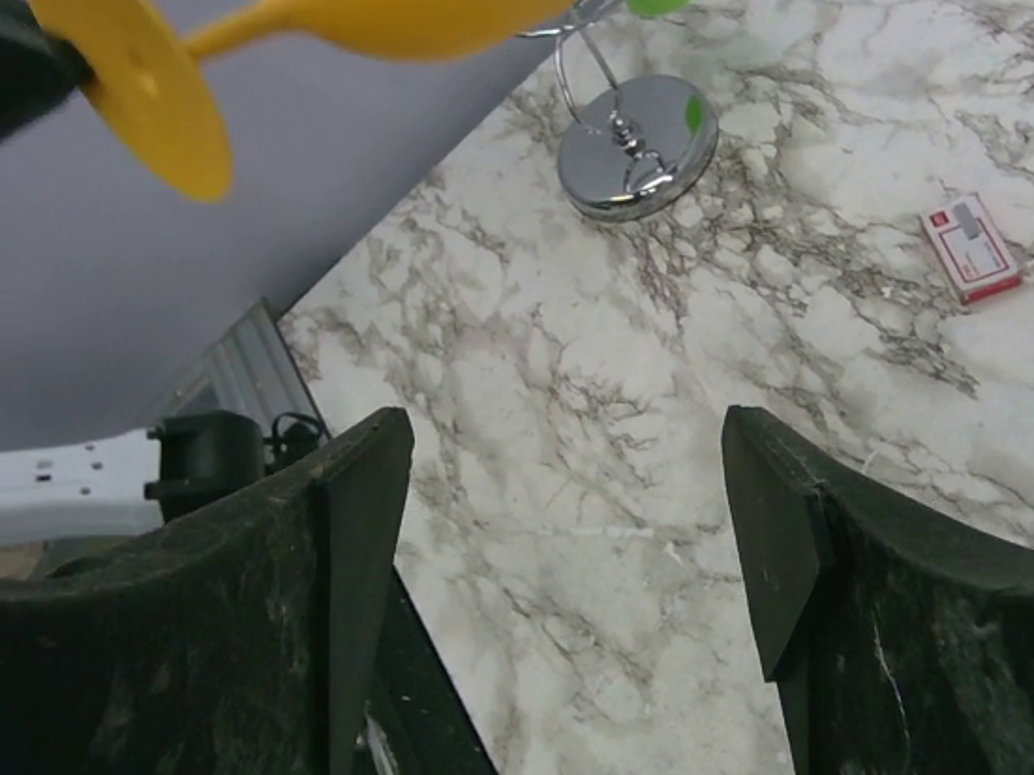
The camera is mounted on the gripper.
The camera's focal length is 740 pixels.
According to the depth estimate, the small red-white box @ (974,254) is 46 centimeters from the camera.
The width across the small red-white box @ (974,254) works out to 4 centimeters.
